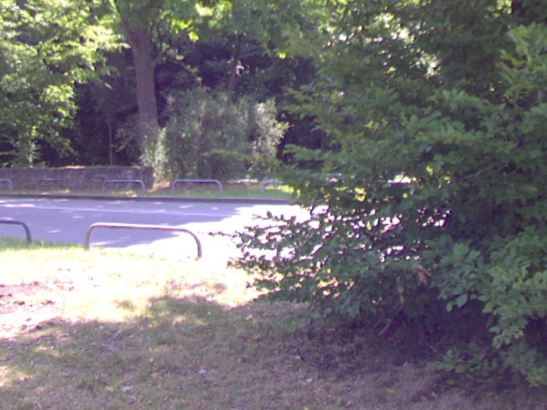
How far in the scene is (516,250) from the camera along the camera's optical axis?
402 cm

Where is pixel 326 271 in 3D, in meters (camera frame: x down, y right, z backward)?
(0.61, 0.48, -8.05)

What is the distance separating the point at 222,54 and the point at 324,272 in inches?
1712

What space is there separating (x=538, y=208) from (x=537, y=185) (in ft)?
0.39

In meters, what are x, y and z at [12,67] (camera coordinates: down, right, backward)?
(-4.97, -9.69, -29.41)

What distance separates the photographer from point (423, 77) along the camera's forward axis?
15.2 feet

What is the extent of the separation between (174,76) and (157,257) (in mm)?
35412

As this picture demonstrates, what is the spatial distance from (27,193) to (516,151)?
990 inches

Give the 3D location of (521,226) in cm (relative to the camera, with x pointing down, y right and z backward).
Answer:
(10, 126, -442)

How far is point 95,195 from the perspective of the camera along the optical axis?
24425mm

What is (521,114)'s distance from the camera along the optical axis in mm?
4796

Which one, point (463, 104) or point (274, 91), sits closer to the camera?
point (463, 104)

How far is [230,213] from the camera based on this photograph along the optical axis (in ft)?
56.9

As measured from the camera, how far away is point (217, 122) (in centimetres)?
2621

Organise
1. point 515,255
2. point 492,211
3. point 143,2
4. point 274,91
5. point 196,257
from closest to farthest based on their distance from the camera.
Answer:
point 515,255, point 492,211, point 196,257, point 143,2, point 274,91

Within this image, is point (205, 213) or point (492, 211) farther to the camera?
point (205, 213)

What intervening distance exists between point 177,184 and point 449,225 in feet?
58.5

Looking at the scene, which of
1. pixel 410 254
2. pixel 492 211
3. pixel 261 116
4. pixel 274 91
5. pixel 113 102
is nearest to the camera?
pixel 492 211

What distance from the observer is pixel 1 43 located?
28.6m

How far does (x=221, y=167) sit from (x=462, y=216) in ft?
71.4

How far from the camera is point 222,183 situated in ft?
86.1

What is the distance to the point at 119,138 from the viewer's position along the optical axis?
45084mm

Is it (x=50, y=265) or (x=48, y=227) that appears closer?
(x=50, y=265)
